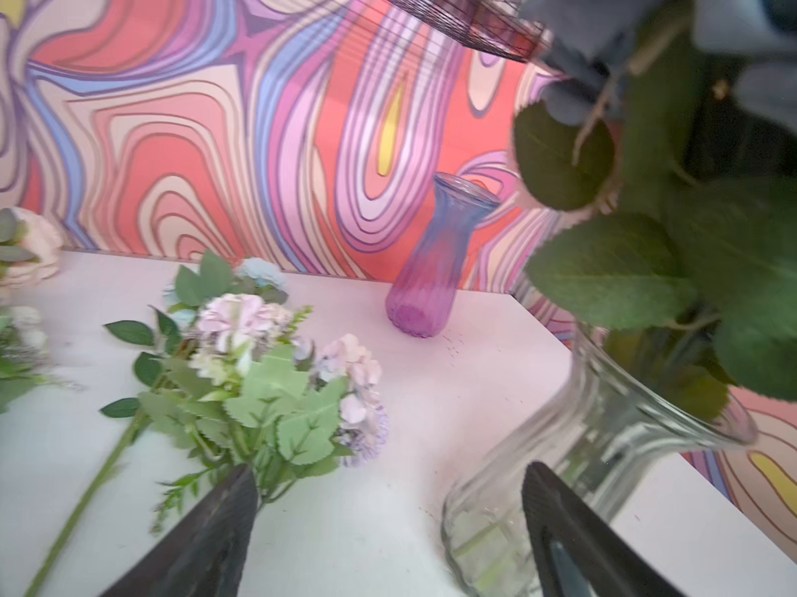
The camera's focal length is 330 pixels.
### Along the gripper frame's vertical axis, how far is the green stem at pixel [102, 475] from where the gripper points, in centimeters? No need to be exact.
Down 13 centimeters

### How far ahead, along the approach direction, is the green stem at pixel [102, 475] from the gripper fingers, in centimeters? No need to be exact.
About 10 centimeters

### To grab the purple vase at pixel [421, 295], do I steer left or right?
Right

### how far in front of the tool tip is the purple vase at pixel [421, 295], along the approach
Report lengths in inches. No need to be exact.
About 15 inches

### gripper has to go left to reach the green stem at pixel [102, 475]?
Yep

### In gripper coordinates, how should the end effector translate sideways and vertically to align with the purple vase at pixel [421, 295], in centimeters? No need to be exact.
Right 5 centimeters / down 14 centimeters

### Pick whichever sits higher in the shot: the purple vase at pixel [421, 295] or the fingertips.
The purple vase at pixel [421, 295]

